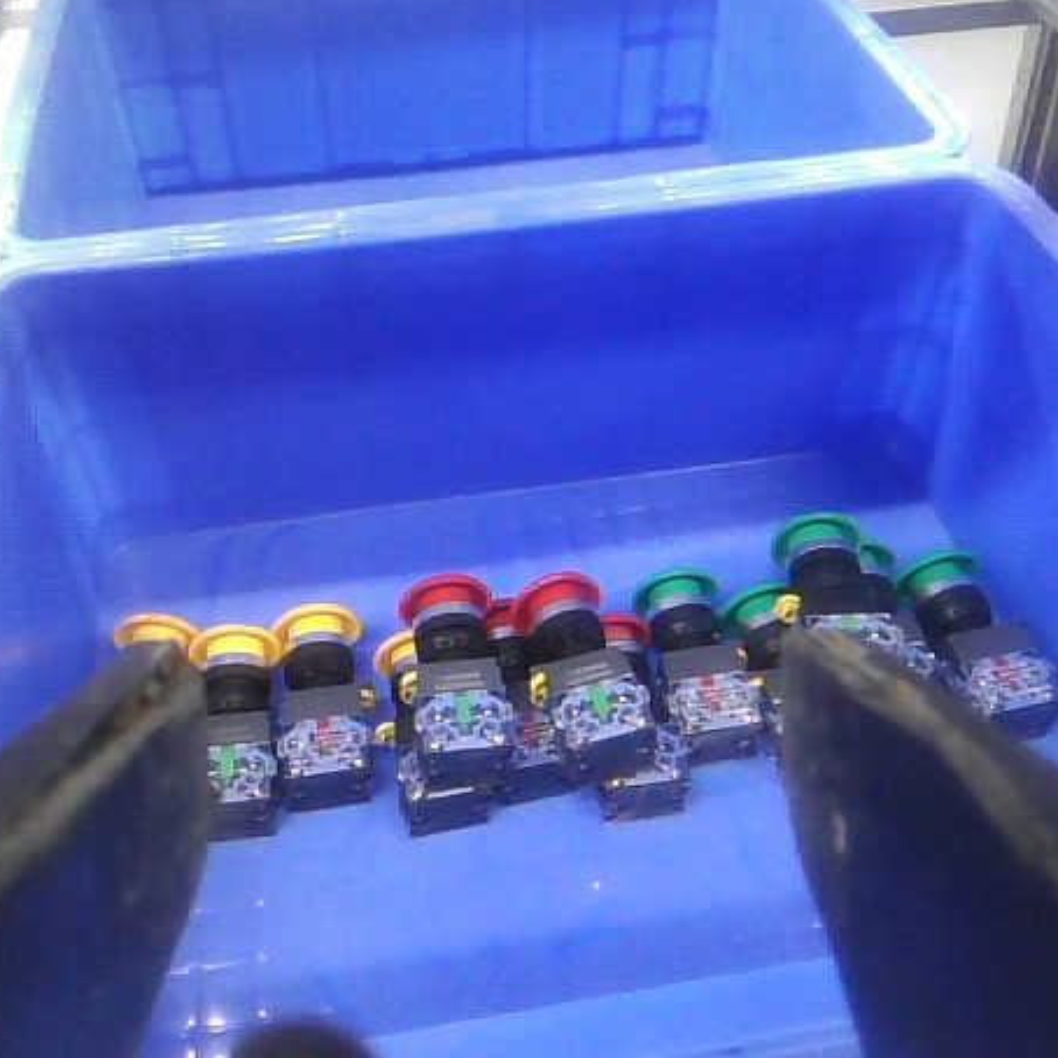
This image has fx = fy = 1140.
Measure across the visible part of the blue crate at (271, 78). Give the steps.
Physical size ≈ 42.9 cm
Edge pixels: (15, 104), (891, 45)
Apparent size = √((891 − 15)² + (104 − 45)²) = 878 px
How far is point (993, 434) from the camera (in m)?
0.495
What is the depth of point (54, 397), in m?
0.469
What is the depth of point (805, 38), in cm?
64.5
